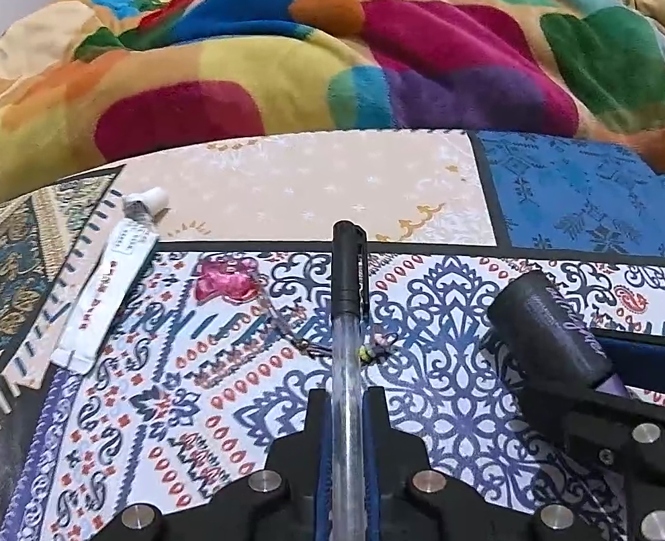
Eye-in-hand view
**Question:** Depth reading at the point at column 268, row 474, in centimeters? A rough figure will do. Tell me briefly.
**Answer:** Maybe 8 cm.

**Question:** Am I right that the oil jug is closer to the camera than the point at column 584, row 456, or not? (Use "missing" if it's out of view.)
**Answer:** missing

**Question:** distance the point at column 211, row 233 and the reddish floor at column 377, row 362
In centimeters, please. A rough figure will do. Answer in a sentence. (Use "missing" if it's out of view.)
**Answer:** missing

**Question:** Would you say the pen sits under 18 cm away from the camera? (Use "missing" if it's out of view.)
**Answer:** Yes

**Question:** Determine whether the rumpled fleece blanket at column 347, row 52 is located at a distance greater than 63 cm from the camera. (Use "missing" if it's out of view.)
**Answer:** No

